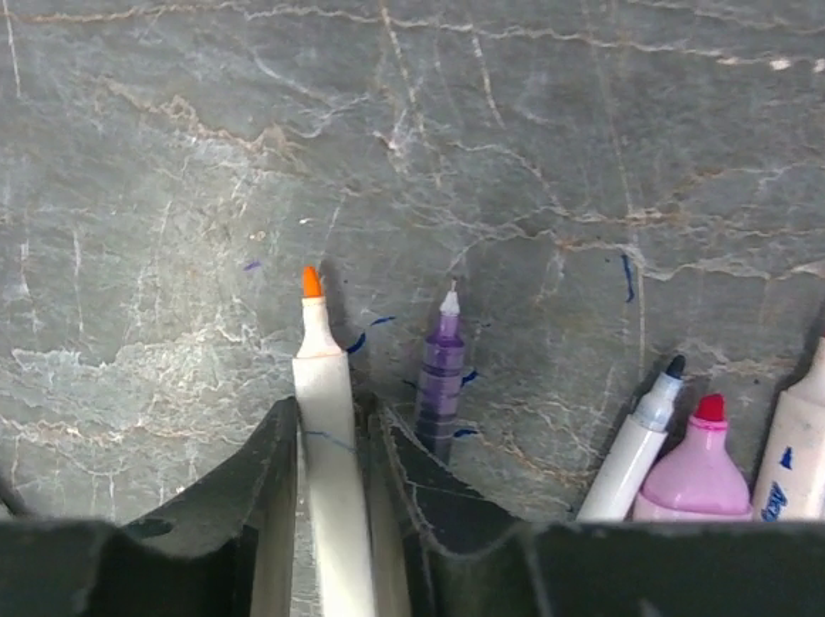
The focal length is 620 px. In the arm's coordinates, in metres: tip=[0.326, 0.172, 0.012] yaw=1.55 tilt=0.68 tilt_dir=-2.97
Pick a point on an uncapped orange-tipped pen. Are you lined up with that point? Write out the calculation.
Uncapped orange-tipped pen: pixel (317, 342)
Spot straight below the gripper: (333, 411)
Offset right in the image ≈ -0.003 m
Offset up in the image ≈ 0.019 m
Image right, in the arm's axes = (cos(yaw), sin(yaw)) = (cos(1.55), sin(1.55)) = (0.021, 1.000)
Image up, in the arm's axes = (-sin(yaw), cos(yaw)) = (-1.000, 0.021)
Move = offset right * image right + offset up * image up = -0.003 * (0.021, 1.000) + 0.019 * (-1.000, 0.021) = (-0.019, -0.003) m
Target = tip + move = (0.326, 0.172) + (-0.019, -0.003) = (0.307, 0.169) m
Distance to move = sqrt((-0.019)^2 + (-0.003)^2) = 0.019 m
Lined up (within 0.02 m)? 0.019 < 0.02, so yes
